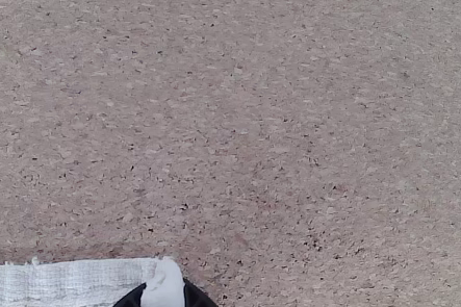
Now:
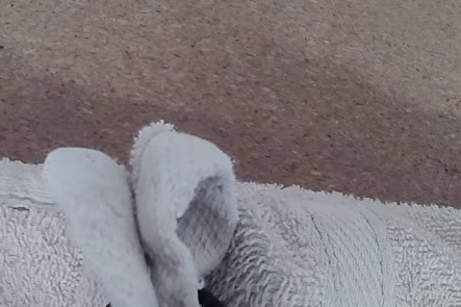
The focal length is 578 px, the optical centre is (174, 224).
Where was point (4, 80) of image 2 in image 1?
out of view
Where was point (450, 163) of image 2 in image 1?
out of view
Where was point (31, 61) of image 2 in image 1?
out of view
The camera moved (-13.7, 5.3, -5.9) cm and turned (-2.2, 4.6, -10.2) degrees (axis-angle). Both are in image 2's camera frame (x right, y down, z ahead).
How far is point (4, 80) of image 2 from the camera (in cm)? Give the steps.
Match in image 1: out of view, so can't triangulate
Depth by eye ~ 16.7 cm
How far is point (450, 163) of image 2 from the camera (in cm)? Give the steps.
Match in image 1: out of view, so can't triangulate
Depth by eye ~ 18.3 cm
